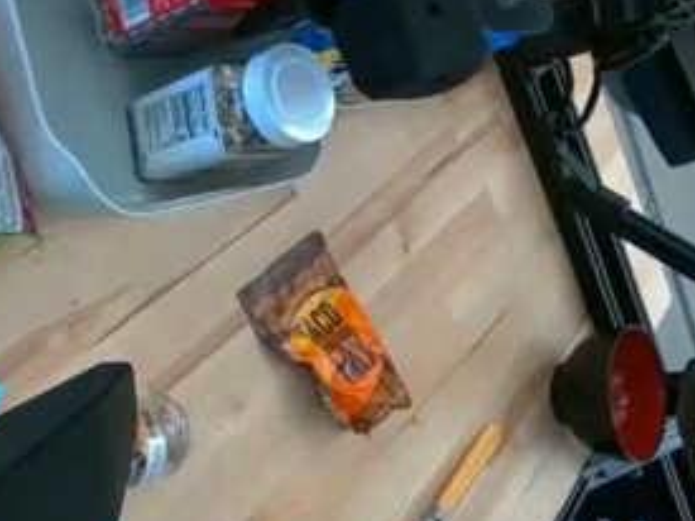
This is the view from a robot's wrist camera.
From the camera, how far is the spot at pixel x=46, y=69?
roughly 15.2 in

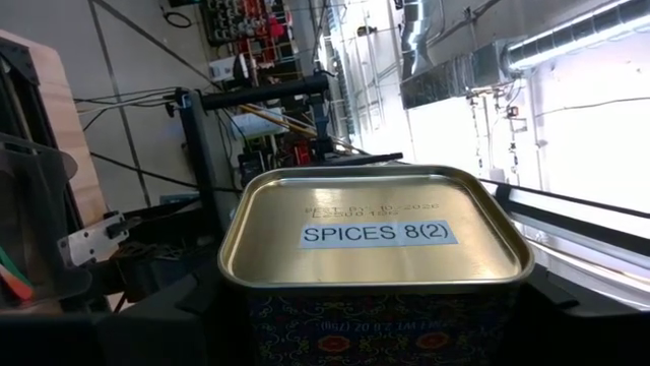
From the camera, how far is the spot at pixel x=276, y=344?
roughly 2.9 in

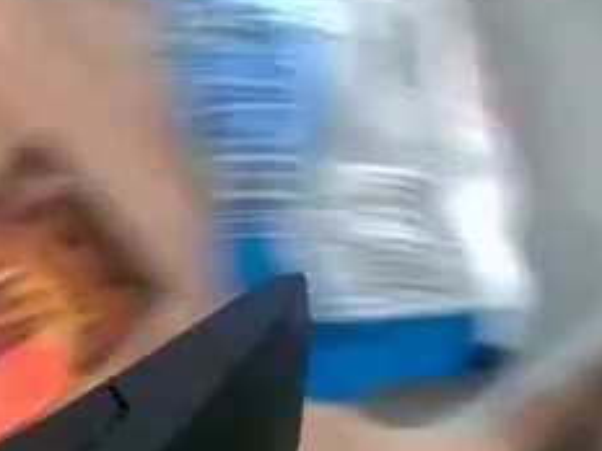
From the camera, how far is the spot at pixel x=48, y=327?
roughly 11.7 in

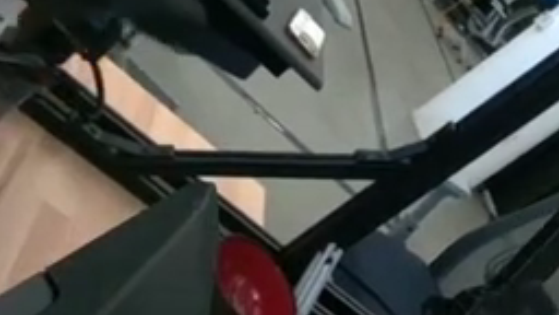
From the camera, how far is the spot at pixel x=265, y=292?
roughly 29.2 in

